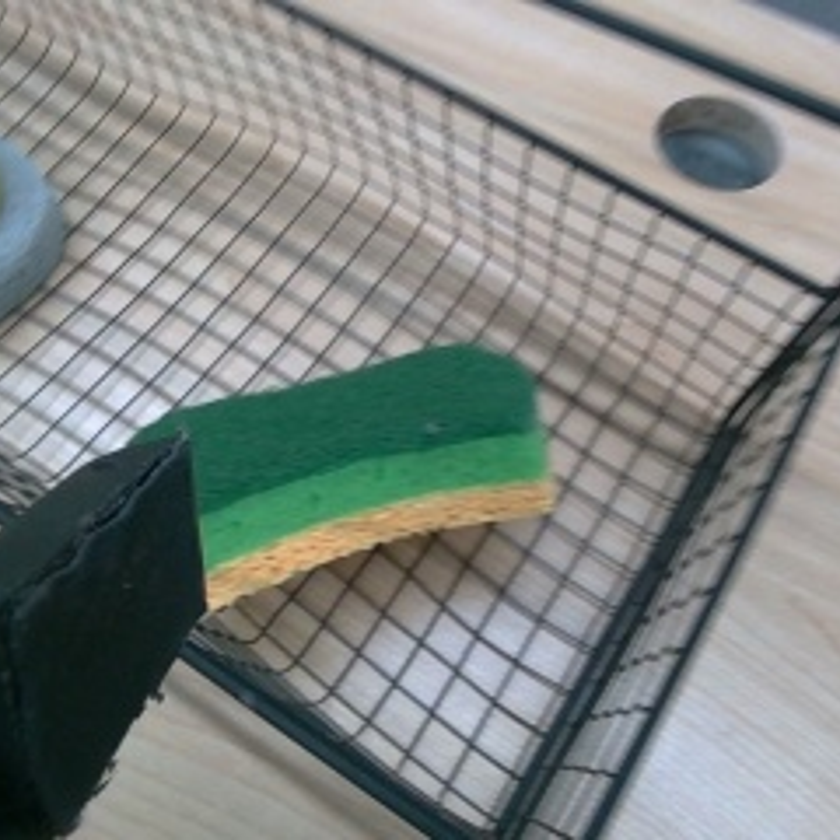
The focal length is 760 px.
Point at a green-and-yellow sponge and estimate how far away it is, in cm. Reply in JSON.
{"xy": [365, 460], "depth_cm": 16.5}
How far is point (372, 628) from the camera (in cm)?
21.1
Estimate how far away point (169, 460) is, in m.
0.083
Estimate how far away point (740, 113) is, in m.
0.307
